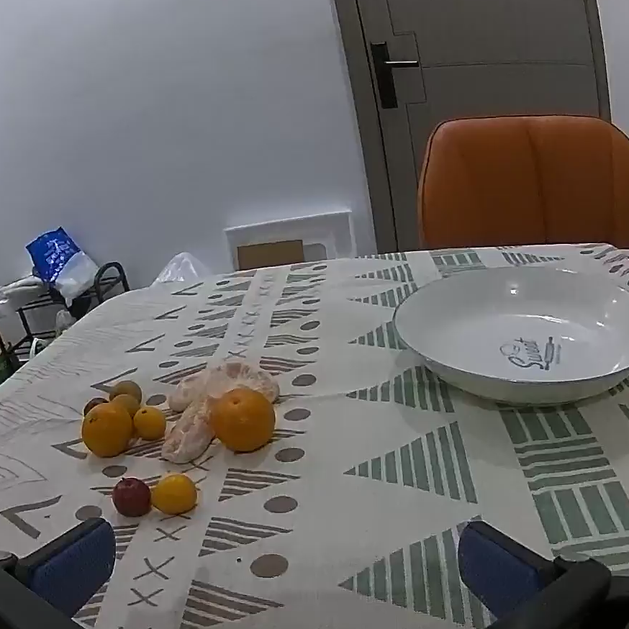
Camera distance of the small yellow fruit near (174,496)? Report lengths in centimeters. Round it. 31 cm.
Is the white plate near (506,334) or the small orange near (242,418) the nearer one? The small orange.
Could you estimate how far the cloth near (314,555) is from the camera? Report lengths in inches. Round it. 10 in.
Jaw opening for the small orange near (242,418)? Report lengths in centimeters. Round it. 4 cm.
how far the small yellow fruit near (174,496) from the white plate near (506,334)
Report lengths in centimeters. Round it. 29 cm.
